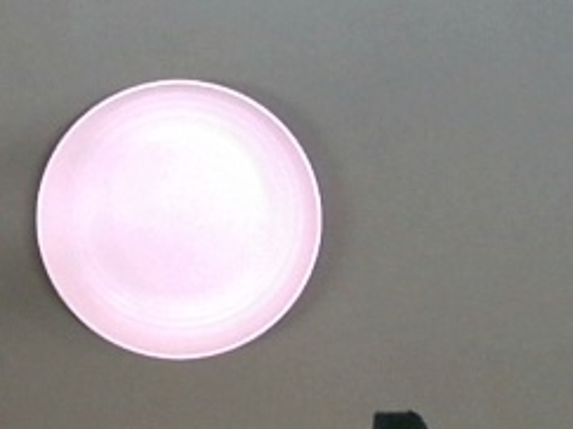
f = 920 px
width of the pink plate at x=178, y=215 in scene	195 mm.
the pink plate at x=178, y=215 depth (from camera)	643 mm.
